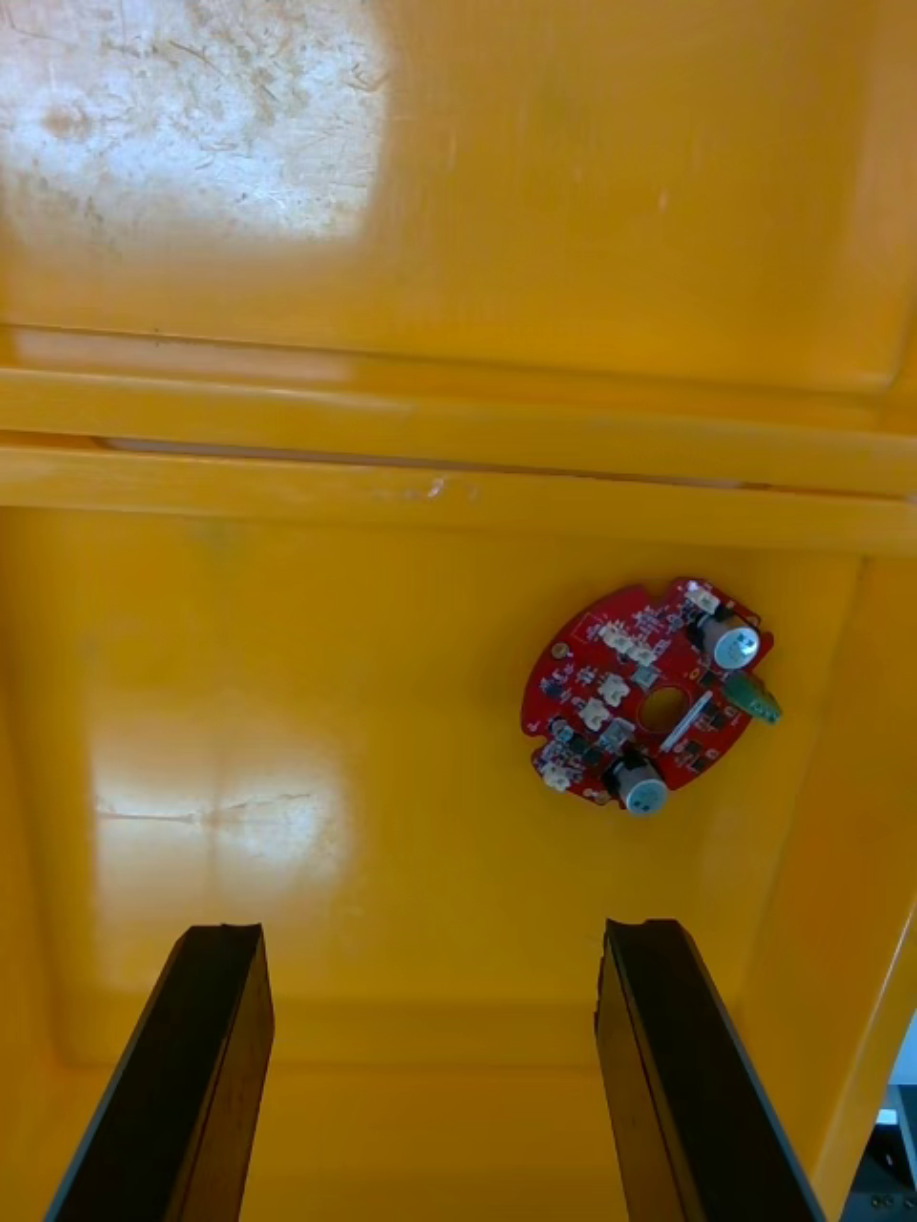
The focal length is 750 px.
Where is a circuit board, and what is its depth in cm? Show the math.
Pixel: (597, 694)
Edges: (550, 784), (735, 599)
Apparent size = √((735 − 550)² + (784 − 599)²) = 262 px
Actual size ≈ 9.1 cm
Depth = focal length × actual size ÷ apparent size = 750 × 9.1 ÷ 262 = 26.0 cm
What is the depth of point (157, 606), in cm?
25.7
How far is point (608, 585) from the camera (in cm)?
26.0
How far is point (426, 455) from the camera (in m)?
0.18
